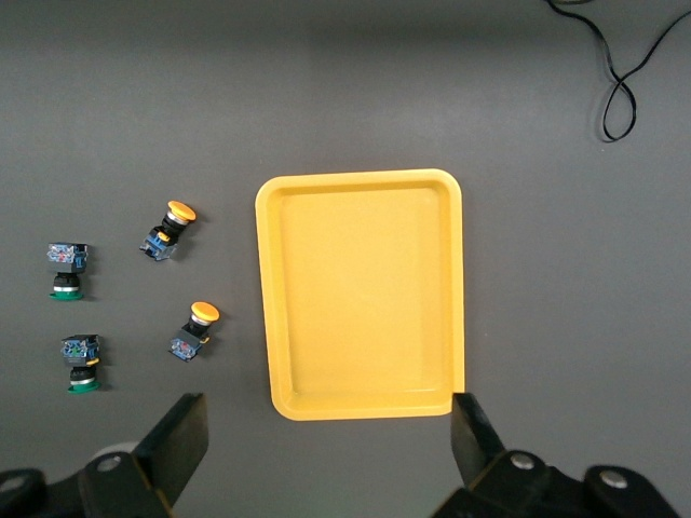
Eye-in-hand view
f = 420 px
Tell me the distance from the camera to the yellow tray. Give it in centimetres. That's 58.1 cm.
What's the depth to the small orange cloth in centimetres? There isn't a small orange cloth in this view.
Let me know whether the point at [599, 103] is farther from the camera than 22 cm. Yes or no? Yes.
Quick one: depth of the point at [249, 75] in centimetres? Looks like 54.9 cm.
